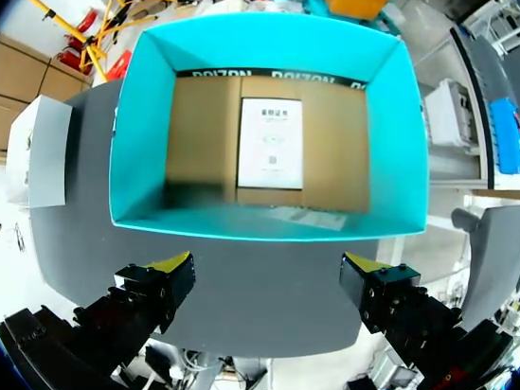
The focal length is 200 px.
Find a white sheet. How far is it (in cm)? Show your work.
Location: (270, 143)
Endpoints: (238, 142), (302, 144)
Apparent size = sqrt((302 - 238)^2 + (144 - 142)^2) = 64 px
Actual size: about 11.2 cm
Distance from the camera = focal length * actual size / apparent size = 200 * 11.2 / 64 = 35.0 cm
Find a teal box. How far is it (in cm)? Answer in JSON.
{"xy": [136, 132], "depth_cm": 23.6}
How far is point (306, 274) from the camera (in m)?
0.353
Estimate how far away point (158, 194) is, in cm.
31.5
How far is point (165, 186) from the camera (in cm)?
33.9
